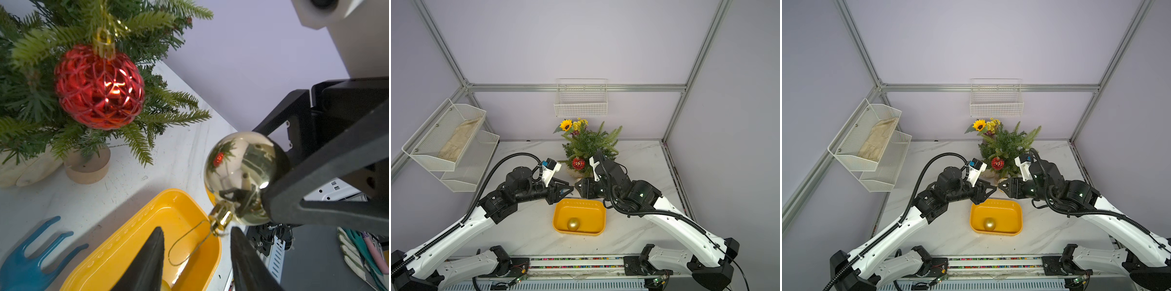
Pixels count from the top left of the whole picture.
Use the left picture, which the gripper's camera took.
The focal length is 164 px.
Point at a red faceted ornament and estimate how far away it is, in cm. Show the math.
Position in the image: (99, 87)
Edges: (66, 112), (131, 61)
Span in the image = sqrt((131 - 66)^2 + (112 - 61)^2) = 83 px
Actual span: about 5.1 cm
Distance = focal length * actual span / span in the image = 164 * 5.1 / 83 = 10.1 cm
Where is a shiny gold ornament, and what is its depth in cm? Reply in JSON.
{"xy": [239, 176], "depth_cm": 9.4}
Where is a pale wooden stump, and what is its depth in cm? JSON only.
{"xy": [88, 165], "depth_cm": 30.7}
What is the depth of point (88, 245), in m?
0.282
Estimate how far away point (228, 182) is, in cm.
9.6
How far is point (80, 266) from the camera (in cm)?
22.0
